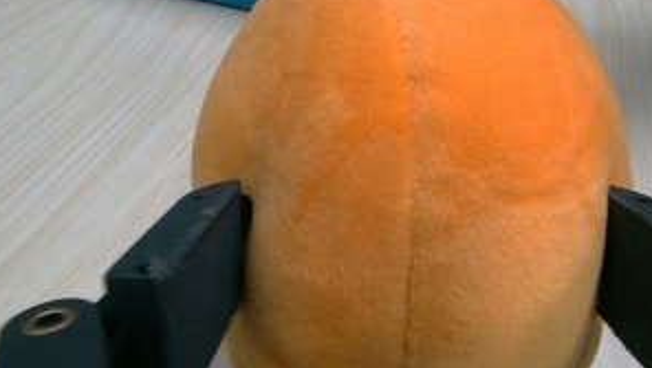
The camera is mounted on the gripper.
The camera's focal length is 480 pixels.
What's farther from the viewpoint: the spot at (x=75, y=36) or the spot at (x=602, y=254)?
The spot at (x=75, y=36).
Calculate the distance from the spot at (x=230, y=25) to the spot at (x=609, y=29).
About 9.9 inches.
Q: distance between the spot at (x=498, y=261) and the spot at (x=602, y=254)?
About 1.1 inches.
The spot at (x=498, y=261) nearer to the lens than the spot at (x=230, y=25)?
Yep.
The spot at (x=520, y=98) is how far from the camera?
About 2.7 inches.
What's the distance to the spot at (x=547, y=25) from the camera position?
About 3.1 inches.
